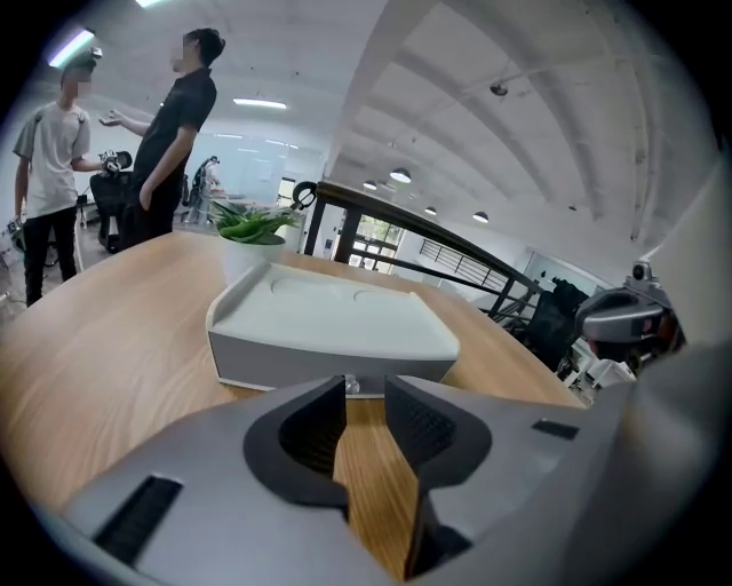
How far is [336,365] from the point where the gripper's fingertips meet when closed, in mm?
47

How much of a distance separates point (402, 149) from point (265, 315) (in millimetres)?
6027

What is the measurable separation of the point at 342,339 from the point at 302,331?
3.5cm

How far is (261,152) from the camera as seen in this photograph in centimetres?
336.2

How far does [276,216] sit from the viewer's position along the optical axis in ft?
0.762

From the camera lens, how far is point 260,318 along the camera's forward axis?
13.4cm

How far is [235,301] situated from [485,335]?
57.5cm

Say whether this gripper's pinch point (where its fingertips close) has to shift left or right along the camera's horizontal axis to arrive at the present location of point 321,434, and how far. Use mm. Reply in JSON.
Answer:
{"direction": "left", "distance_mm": 32}

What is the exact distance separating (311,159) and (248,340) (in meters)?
5.699

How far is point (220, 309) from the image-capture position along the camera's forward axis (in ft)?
0.374

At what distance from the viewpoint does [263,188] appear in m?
3.836

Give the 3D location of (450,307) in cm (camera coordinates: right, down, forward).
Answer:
(29.5, 5.0, 56.4)

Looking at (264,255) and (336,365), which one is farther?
(264,255)

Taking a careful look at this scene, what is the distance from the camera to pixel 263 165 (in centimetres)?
355.2

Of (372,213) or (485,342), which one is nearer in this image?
(485,342)

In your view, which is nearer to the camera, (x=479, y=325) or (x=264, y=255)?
(x=264, y=255)

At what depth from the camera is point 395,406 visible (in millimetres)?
94

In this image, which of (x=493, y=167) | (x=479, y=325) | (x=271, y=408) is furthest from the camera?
(x=493, y=167)

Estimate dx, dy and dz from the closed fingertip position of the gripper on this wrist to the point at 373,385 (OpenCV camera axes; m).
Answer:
(0.001, 0.042, 0.057)

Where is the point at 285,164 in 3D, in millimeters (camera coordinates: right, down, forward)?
(-2181, -3531, 3849)

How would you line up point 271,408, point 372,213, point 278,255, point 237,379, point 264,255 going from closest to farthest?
point 271,408 → point 237,379 → point 264,255 → point 278,255 → point 372,213

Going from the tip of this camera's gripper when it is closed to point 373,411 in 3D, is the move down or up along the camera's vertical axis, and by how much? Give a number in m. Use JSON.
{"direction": "down", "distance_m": 0.076}

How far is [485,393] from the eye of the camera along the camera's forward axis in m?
0.230

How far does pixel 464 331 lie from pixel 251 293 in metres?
0.480

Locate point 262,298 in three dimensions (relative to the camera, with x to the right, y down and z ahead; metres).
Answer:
(-0.103, 0.005, 0.158)

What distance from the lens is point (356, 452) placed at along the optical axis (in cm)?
12.2

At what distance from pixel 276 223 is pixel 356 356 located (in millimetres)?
224
